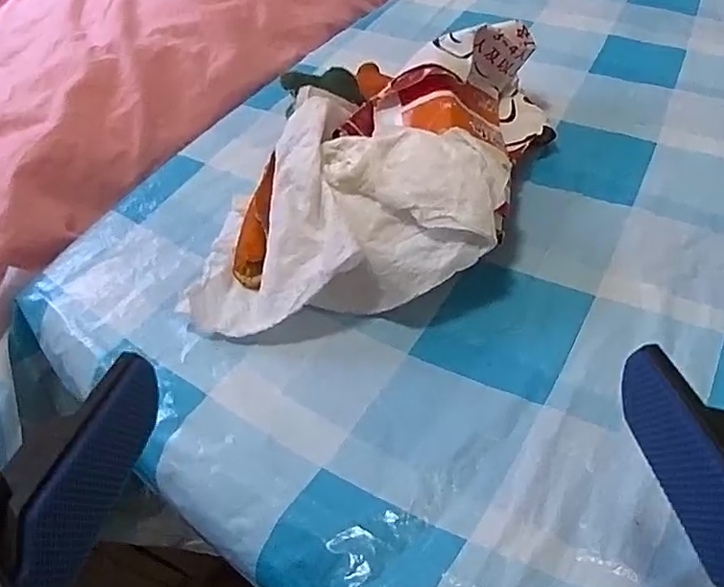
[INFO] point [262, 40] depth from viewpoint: 39.9 cm.
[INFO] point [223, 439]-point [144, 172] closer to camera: Point [223, 439].
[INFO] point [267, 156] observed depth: 32.5 cm.
